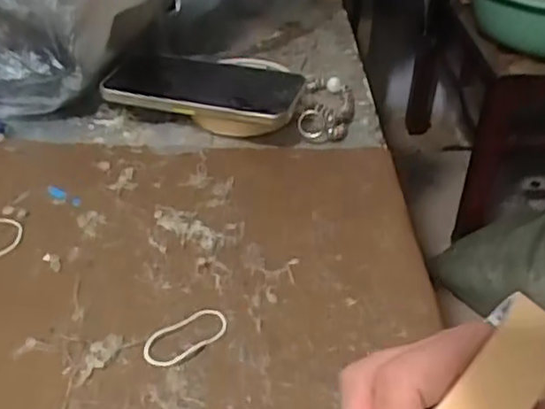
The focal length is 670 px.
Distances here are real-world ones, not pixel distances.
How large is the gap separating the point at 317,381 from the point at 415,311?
0.073 m

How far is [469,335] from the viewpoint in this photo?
26.5cm

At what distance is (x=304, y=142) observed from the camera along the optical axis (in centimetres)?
52.8

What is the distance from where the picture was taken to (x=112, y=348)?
36.8 cm

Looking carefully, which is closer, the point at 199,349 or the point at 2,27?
the point at 199,349

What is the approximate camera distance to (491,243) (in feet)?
4.298

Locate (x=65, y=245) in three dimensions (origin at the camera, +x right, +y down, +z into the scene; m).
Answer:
(-0.136, 0.027, 0.436)

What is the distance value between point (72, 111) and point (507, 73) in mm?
810

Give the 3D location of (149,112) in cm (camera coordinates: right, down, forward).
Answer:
(-10.2, -7.5, 54.8)

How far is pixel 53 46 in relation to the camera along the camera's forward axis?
51.2 centimetres

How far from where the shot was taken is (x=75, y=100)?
1.806 ft

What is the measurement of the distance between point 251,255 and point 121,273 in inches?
3.27

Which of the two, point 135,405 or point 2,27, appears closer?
point 135,405

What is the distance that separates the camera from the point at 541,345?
0.259 metres

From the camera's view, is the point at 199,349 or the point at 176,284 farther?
the point at 176,284

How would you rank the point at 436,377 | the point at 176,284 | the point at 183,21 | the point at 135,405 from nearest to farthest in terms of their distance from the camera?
the point at 436,377 < the point at 135,405 < the point at 176,284 < the point at 183,21

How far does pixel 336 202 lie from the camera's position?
0.473 metres

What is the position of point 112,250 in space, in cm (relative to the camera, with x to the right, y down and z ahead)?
(-10.4, 3.0, 43.5)

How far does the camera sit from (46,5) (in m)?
0.506

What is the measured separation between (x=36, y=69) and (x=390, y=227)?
296mm

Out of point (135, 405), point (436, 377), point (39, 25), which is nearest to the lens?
point (436, 377)

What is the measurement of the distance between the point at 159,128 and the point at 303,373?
0.874 ft

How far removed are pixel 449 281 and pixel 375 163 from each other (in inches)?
32.12
